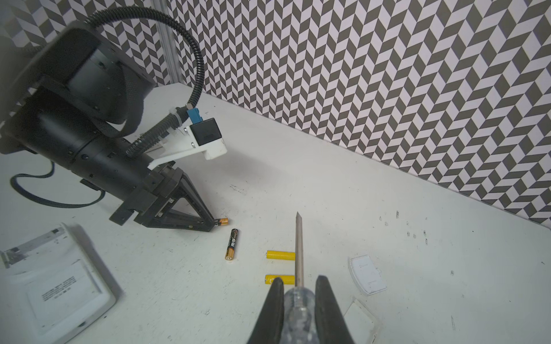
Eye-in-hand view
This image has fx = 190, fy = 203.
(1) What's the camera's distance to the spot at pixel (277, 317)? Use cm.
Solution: 6.5
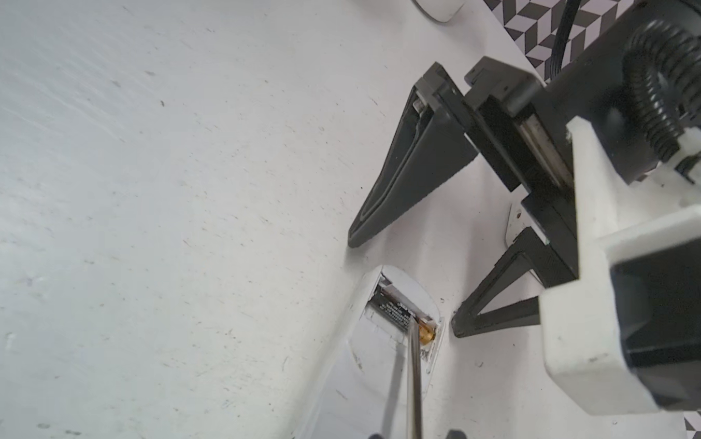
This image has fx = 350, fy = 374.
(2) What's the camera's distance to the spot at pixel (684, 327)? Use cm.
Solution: 6.3
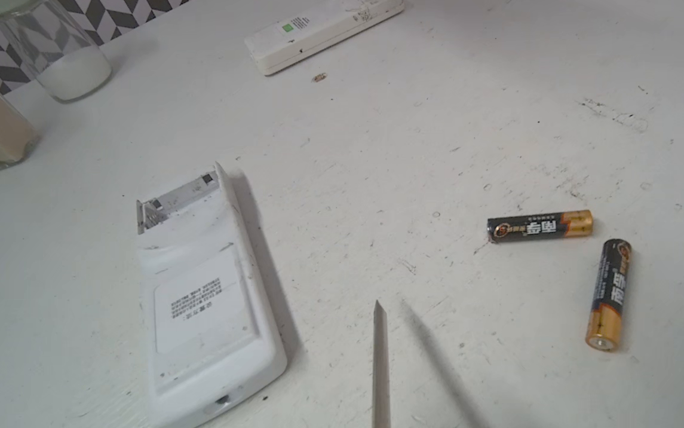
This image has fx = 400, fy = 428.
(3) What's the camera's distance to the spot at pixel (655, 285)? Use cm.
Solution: 14.6
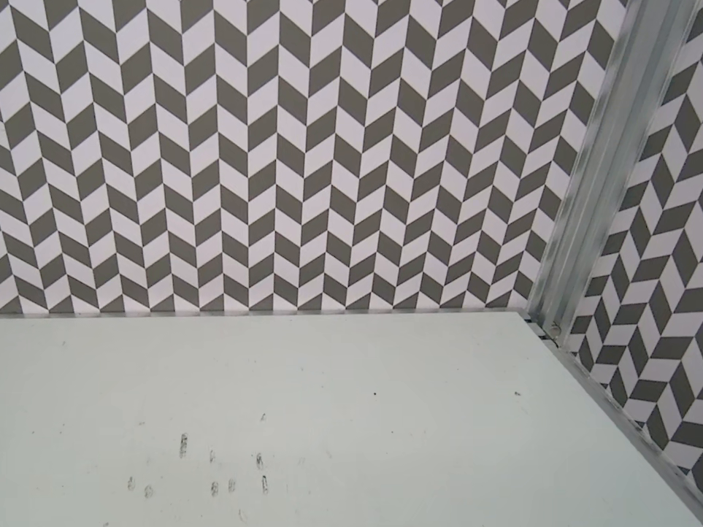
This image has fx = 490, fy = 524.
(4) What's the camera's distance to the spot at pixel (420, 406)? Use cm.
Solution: 36.4
